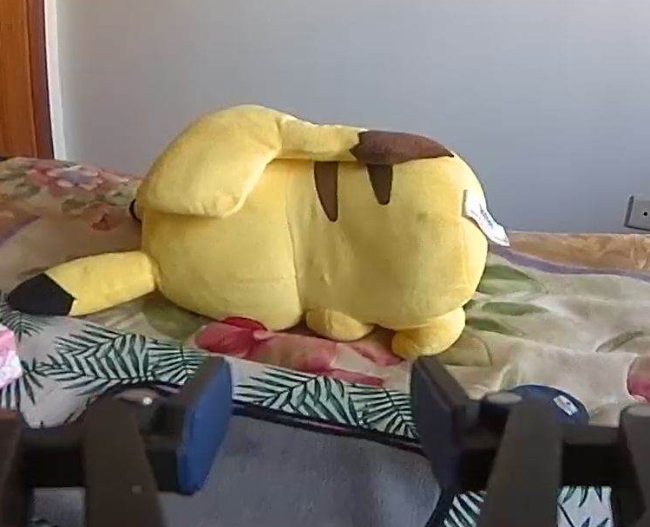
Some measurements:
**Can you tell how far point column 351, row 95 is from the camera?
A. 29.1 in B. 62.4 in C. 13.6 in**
B. 62.4 in

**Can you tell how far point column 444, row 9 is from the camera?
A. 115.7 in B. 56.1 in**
B. 56.1 in

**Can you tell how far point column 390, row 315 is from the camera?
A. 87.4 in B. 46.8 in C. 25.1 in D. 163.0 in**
C. 25.1 in

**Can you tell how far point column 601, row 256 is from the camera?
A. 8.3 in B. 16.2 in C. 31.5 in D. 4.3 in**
C. 31.5 in

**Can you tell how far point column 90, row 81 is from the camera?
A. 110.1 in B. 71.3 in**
B. 71.3 in

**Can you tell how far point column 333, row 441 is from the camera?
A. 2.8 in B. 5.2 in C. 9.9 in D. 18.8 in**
D. 18.8 in

